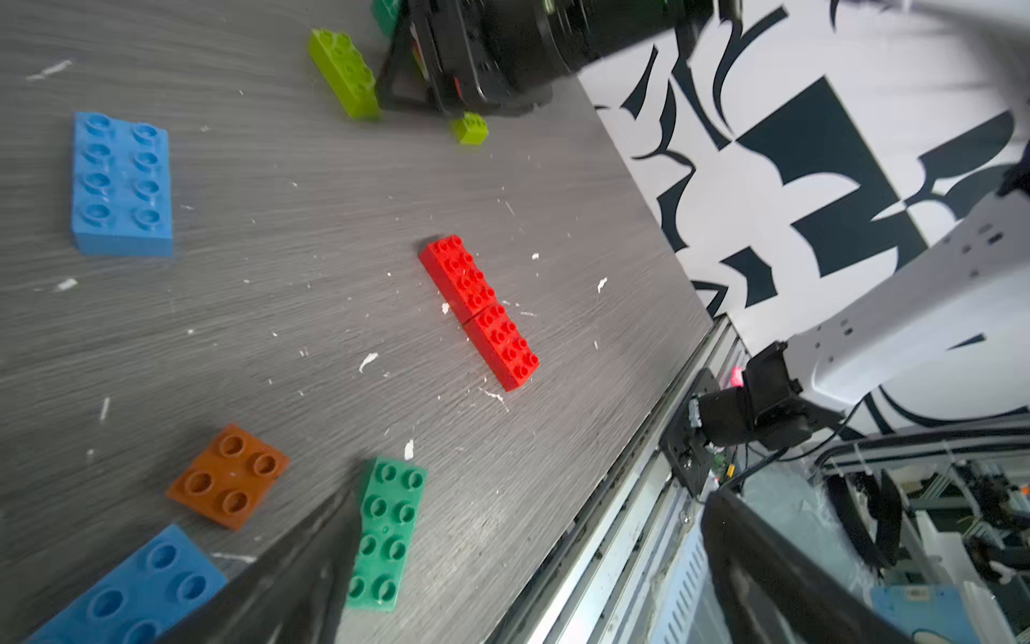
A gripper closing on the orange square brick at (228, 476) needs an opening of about 3.2 cm.
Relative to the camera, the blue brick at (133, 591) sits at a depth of 12.9 cm.
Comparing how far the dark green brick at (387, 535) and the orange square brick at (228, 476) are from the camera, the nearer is the orange square brick.
